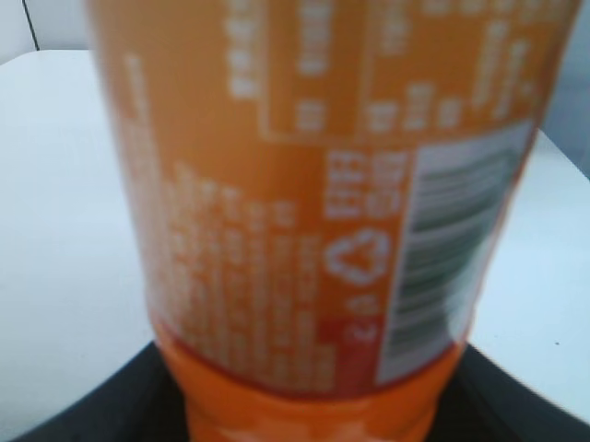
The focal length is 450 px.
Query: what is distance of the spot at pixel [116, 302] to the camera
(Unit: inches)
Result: about 9.2 inches
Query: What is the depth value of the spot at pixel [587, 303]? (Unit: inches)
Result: about 9.2 inches
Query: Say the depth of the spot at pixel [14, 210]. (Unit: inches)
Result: about 11.9 inches
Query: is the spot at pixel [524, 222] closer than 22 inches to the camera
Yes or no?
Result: yes
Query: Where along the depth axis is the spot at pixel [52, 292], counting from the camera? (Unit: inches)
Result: about 9.5 inches
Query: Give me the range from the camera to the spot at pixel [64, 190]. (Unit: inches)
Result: about 12.8 inches
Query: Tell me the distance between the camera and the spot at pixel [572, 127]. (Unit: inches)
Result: about 24.9 inches
